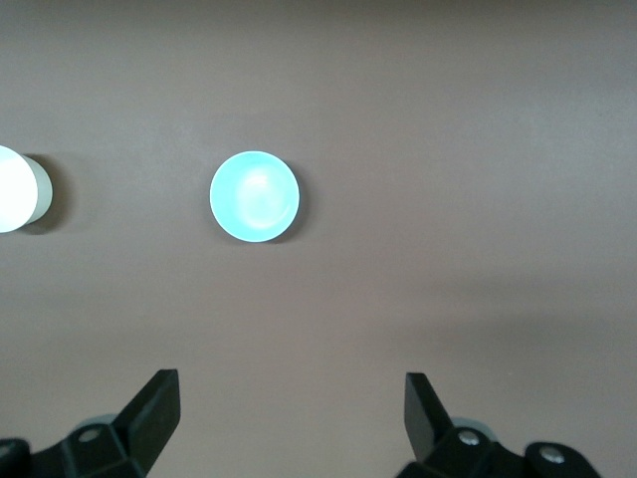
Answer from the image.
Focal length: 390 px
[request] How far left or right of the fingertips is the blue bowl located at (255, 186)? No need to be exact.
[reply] Looks like 8 cm to the left.
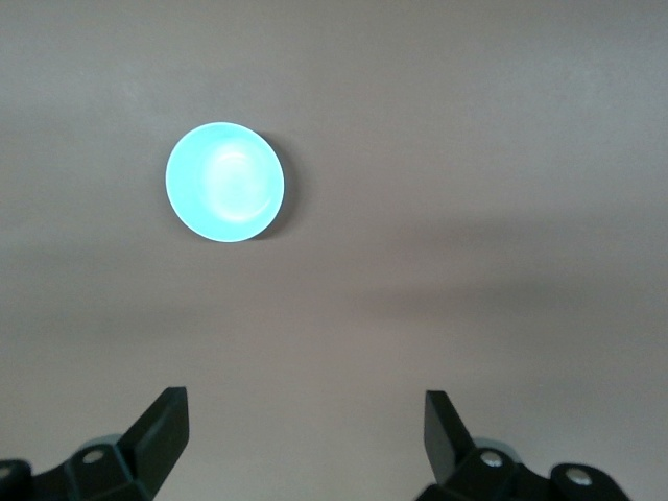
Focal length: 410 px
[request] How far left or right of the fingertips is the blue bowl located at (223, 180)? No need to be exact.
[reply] Looks like 11 cm to the left.
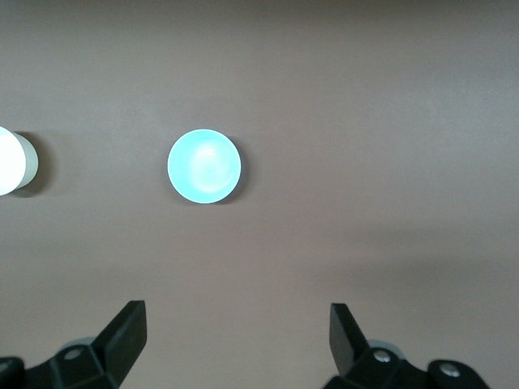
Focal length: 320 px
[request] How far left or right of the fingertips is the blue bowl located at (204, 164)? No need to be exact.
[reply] Looks like 8 cm to the left.
